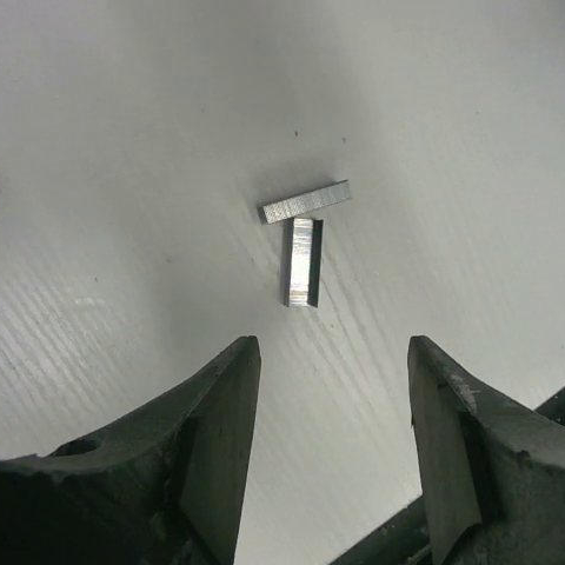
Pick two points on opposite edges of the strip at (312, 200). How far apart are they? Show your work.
Actual size ≈ 3.8 cm
Opposite edges: (260, 217), (350, 189)
Apparent size = sqrt((350 - 260)^2 + (217 - 189)^2) = 94 px
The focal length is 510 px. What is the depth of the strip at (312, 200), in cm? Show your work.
Distance = focal length * actual size / apparent size = 510 * 3.8 / 94 = 20.6 cm
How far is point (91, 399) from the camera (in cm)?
18.8
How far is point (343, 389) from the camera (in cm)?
22.2
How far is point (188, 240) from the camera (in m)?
0.196
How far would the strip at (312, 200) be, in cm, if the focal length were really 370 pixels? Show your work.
Distance = focal length * actual size / apparent size = 370 * 3.8 / 94 = 15.0 cm
